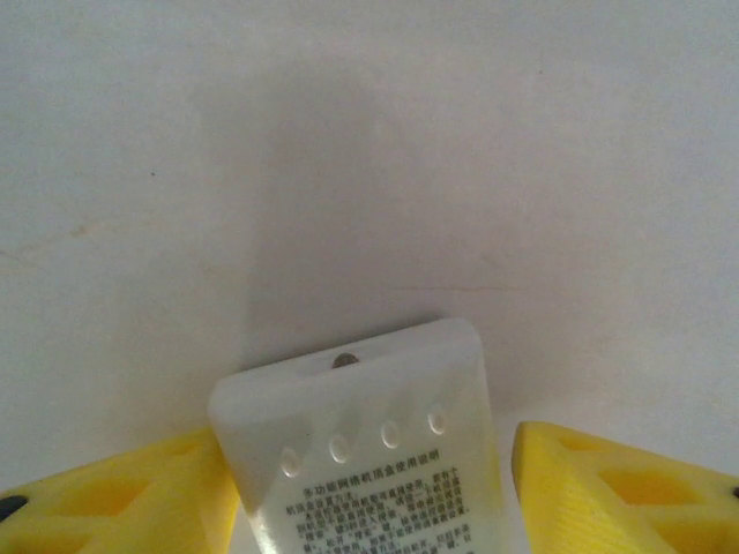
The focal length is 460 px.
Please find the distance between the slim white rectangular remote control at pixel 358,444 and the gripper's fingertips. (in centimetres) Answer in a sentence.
Right now, the slim white rectangular remote control at pixel 358,444 is 1.7 centimetres from the gripper tips.

